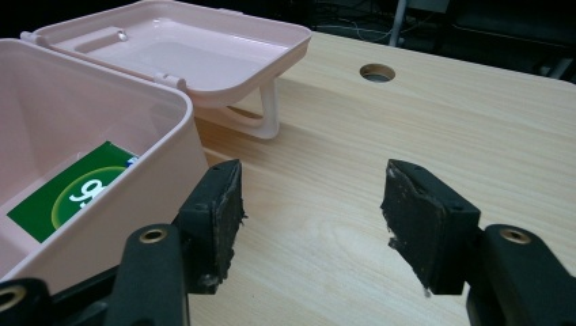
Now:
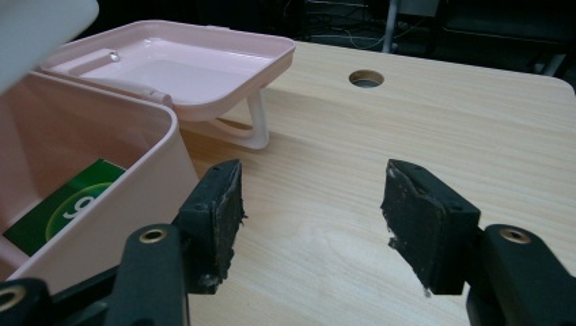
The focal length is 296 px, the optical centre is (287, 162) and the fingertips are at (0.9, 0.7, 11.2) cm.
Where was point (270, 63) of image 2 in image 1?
[286, 52]
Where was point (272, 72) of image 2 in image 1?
[287, 61]
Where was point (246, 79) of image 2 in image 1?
[261, 67]
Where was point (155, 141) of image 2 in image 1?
[168, 127]
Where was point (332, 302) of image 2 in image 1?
[337, 297]
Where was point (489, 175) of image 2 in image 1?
[497, 178]
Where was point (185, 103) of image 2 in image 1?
[199, 89]
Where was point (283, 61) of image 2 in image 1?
[298, 51]
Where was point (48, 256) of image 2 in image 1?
[57, 244]
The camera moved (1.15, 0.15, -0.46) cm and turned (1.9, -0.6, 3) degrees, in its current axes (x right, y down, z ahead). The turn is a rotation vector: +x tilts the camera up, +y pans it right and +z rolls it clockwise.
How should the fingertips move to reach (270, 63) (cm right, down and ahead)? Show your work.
Match in image 1: (286, 52)
Lens distortion: small
Corrected for the turn = (286, 52) rotated by (-1.9, 0.6, -3) degrees = (284, 63)
Shift in x = 284 − 270 = 14 px
Pixels from centre = 284 − 287 = -3 px
Depth = (focal length × move right − pixels from centre × move ahead) ÷ shift = (296 × 1.15 − (-3) × (-0.46)) ÷ 14 = (340.4 − 1.38) ÷ 14 = 339.02 ÷ 14 = 24.2 cm
Right of the camera = (x − centre x) × depth ÷ focal length = (270 − 287) × 24.2 ÷ 296 = -1.4 cm
Down from the camera = (y − centre y) × depth ÷ focal length = (63 − 162) × 24.2 ÷ 296 = -8.1 cm
From the fingertips = (right, down, depth) − fingertips = (-1.4, -8.1, 24.2) − (0.9, 0.7, 11.2) = (-2.3, -8.8, 13.0) cm
Between the fingers? no
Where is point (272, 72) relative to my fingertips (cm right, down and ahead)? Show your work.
Match in image 1: (287, 61)
Lens distortion: small
Corrected for the turn = (287, 61) rotated by (-1.9, 0.6, -3) degrees = (285, 72)
Shift in x = 285 − 272 = 13 px
Pixels from centre = 285 − 287 = -2 px
Depth = (focal length × move right − pixels from centre × move ahead) ÷ shift = (296 × 1.15 − (-2) × (-0.46)) ÷ 13 = (340.4 − 0.92) ÷ 13 = 339.48 ÷ 13 = 26.1 cm
Right of the camera = (x − centre x) × depth ÷ focal length = (272 − 287) × 26.1 ÷ 296 = -1.3 cm
Down from the camera = (y − centre y) × depth ÷ focal length = (72 − 162) × 26.1 ÷ 296 = -7.9 cm
From the fingertips = (right, down, depth) − fingertips = (-1.3, -7.9, 26.1) − (0.9, 0.7, 11.2) = (-2.2, -8.6, 14.9) cm
Between the fingers? no
